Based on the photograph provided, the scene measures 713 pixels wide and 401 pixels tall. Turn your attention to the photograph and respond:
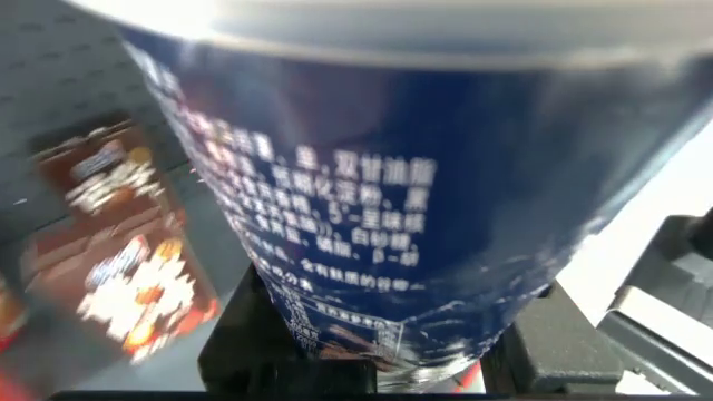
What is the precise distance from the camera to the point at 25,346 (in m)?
0.341

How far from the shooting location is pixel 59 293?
23.9 centimetres

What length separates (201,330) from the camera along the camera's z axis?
35.1cm

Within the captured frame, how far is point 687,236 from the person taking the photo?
1.781 feet

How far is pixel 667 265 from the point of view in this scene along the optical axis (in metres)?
0.540

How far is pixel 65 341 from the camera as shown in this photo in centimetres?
34.3

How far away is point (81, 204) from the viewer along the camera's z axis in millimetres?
354

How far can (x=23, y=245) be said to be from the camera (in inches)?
14.93
